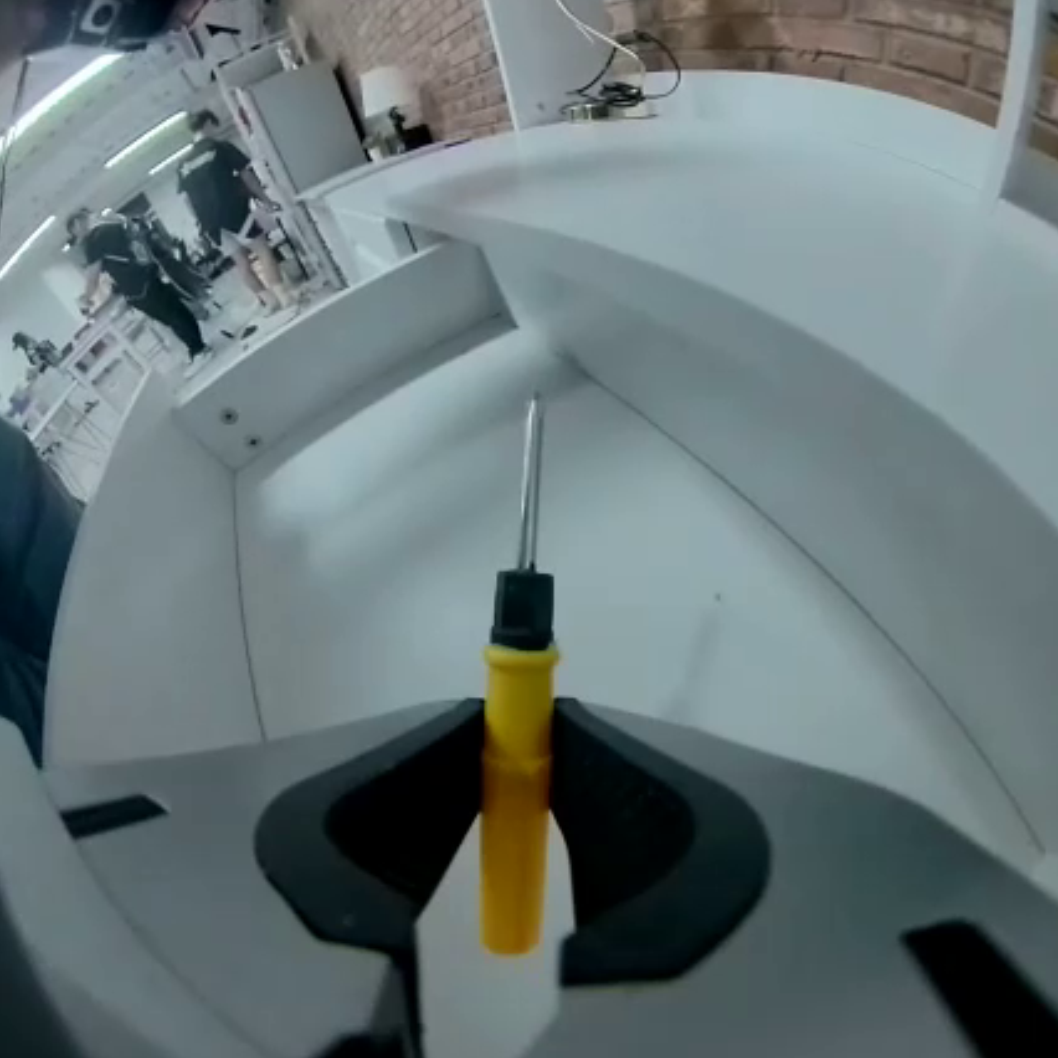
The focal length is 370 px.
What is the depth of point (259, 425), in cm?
28.2
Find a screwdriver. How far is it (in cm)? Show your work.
Pixel: (520, 634)
Endpoints: (487, 674), (551, 676)
Span in the image = √((551 − 487)² + (676 − 674)²) = 64 px
Physical span ≈ 1.7 cm
Distance = focal length × physical span / span in the image = 370 × 1.7 / 64 = 9.8 cm
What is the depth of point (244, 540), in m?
0.25
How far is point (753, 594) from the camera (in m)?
0.16
